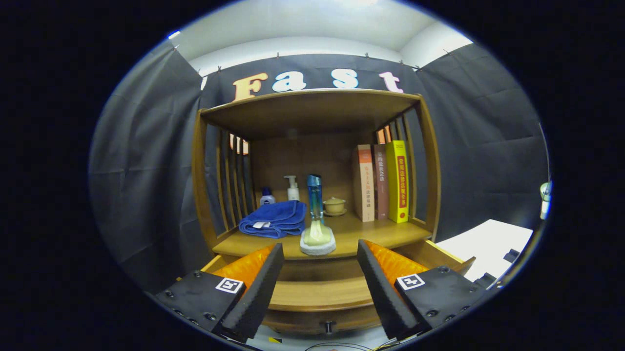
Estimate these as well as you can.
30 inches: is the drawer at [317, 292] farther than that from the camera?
no

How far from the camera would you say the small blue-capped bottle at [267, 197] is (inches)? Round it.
Roughly 24 inches.

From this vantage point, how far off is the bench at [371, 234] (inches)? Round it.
15 inches, roughly.

